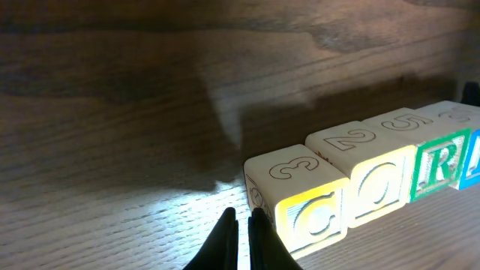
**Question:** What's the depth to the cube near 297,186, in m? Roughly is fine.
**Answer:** That's 0.08 m.

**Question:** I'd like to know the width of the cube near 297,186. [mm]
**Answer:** About 30 mm across.

